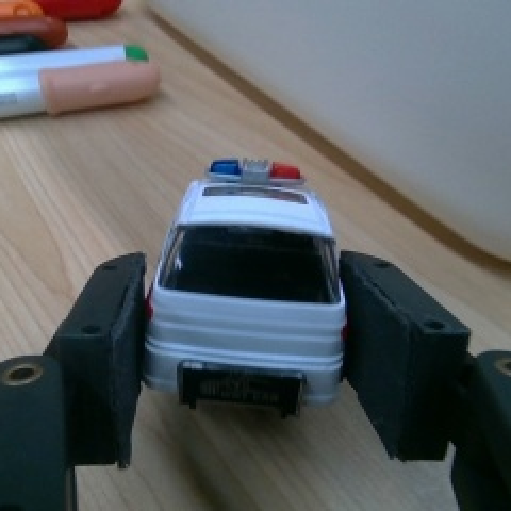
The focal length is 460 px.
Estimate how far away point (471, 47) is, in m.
0.110
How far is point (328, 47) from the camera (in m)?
0.146
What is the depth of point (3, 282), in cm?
14.0
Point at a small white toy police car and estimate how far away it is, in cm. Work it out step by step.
Position in the image: (245, 301)
Edge pixels: (156, 276), (340, 293)
Apparent size = √((340 − 156)² + (293 − 276)²) = 185 px
Actual size ≈ 3.4 cm
Distance from the camera = focal length × actual size / apparent size = 460 × 3.4 / 185 = 8.5 cm
